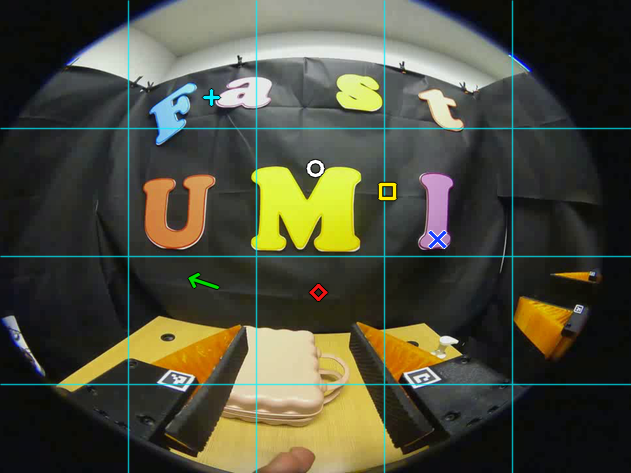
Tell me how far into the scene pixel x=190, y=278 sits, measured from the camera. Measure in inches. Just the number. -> 22.3
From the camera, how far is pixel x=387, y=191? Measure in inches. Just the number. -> 23.9
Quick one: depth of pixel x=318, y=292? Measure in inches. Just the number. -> 23.5
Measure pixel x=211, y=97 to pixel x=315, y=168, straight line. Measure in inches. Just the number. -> 21.9
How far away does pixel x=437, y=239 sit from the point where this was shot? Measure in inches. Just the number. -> 24.4
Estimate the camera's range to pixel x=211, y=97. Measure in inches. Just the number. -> 22.0
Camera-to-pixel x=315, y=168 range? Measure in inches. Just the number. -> 23.2
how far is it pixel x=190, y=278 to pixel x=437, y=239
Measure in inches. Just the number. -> 32.4
